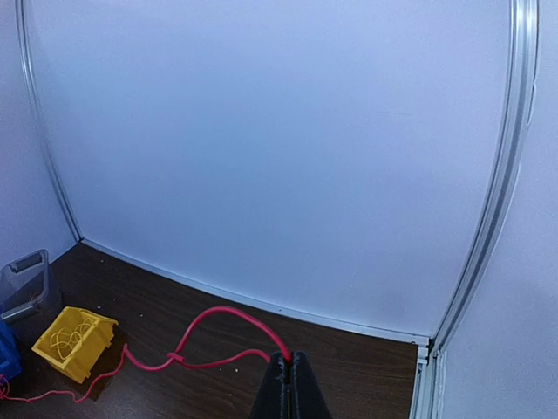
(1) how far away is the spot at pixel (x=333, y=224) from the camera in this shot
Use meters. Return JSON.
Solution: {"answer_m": 0.501}
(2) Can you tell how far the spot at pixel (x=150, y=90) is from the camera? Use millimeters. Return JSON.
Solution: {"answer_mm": 517}
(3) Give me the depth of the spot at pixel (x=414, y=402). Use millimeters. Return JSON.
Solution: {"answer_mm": 407}
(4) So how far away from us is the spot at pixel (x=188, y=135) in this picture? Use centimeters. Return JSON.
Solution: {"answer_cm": 53.1}
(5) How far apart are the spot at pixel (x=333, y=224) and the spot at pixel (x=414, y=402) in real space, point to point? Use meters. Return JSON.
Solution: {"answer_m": 0.358}
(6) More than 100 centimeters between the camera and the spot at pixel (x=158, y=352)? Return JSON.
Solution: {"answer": false}
